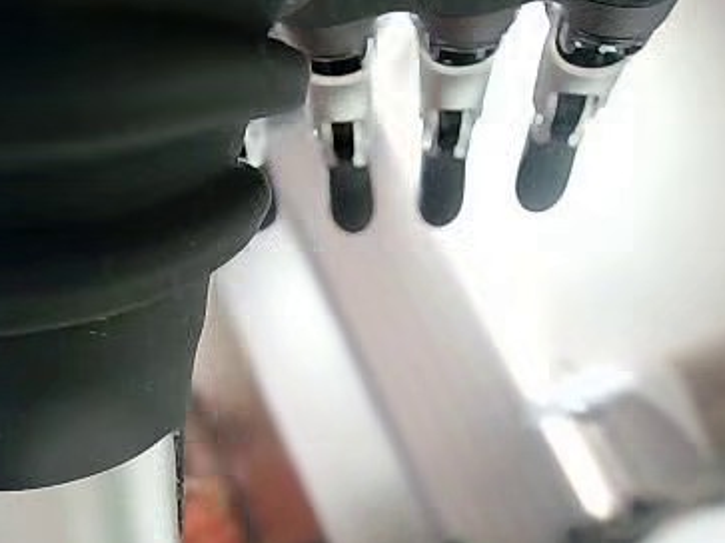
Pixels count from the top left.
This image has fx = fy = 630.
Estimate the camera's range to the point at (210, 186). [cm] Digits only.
6.5
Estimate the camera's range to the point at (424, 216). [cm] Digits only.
18.7
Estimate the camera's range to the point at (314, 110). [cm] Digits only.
15.4
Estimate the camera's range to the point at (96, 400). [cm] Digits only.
6.2
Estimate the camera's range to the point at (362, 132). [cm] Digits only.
16.0
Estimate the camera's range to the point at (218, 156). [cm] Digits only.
6.5
